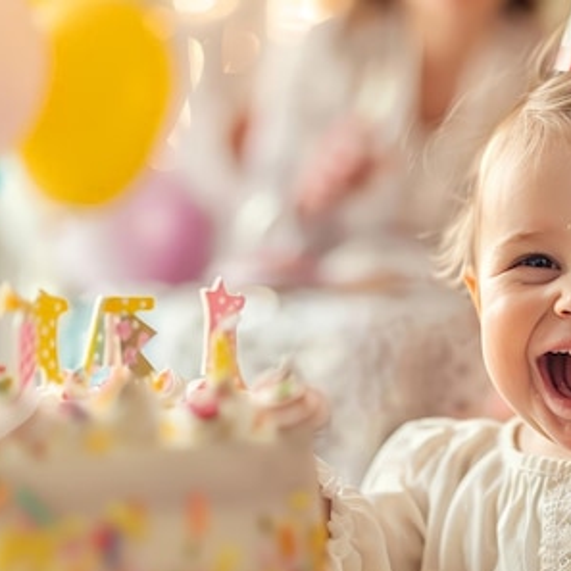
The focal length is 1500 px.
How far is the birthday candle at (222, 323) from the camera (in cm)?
110.3
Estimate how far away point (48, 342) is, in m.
1.11
